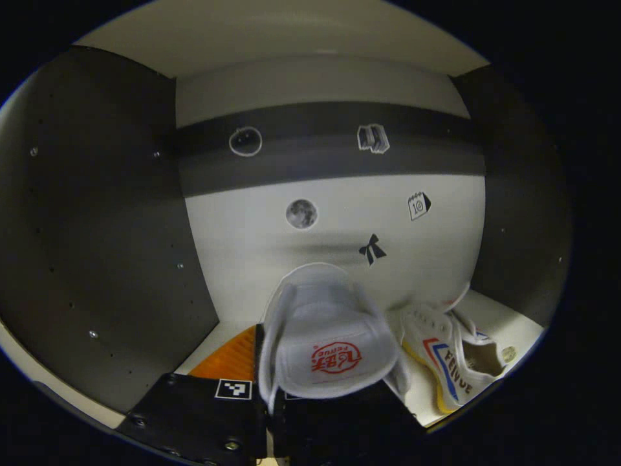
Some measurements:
1. Checking: how far is pixel <354, 260> from my camera right now? Give it in millimeters.
278 millimeters
2. How far does pixel <200, 165> lie from the point of view of this shot? Give it in millimeters.
225 millimeters
3. Please tell me the depth of pixel <198, 328> as seen from the camera. Give it in millimeters.
227 millimeters
4. Camera distance of pixel <175, 158>? Give it in millimeters.
214 millimeters
5. What's the camera's distance to pixel <204, 123>? Give it in millimeters.
208 millimeters
6. Estimate the distance from the camera to pixel <436, 197>. Give it in millimeters.
258 millimeters
7. how far pixel <175, 158> from pixel <204, 123>
Give it in millimeters.
66 millimeters
8. what's the real distance pixel <436, 197> to pixel <424, 170>
Give it in millimeters.
47 millimeters
